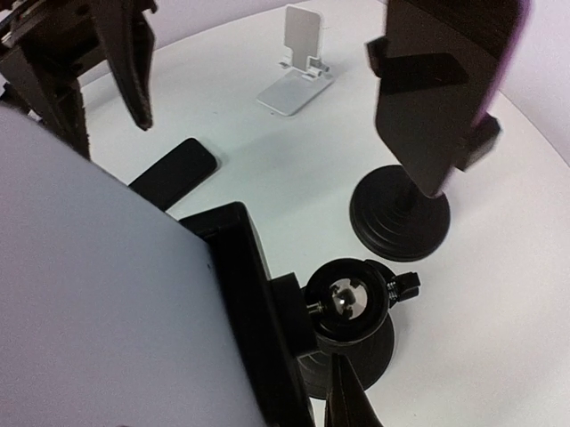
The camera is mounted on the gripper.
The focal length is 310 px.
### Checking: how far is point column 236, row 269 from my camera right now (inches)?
3.1 inches, roughly.

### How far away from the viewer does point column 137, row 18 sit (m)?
Somewhere near 0.114 meters.

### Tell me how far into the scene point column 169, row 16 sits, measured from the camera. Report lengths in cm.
The depth is 52.3 centimeters.

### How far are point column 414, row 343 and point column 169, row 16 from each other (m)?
My estimate is 0.699 meters.

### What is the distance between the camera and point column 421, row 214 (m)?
Close to 0.287 meters.

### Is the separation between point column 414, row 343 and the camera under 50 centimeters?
Yes.

